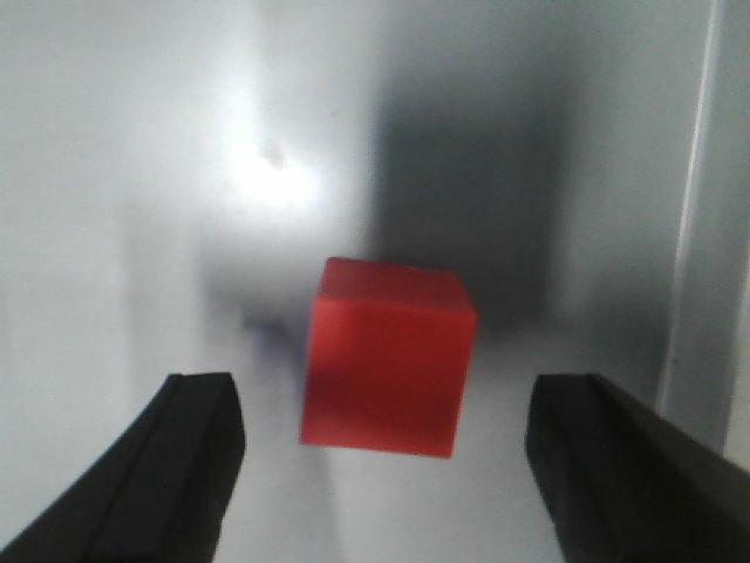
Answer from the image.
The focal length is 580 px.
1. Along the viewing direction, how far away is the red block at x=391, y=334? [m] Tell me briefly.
From where the picture was taken, the red block at x=391, y=334 is about 0.126 m away.
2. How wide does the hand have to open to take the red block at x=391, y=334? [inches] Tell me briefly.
The estimated width of the red block at x=391, y=334 is 1.3 in.
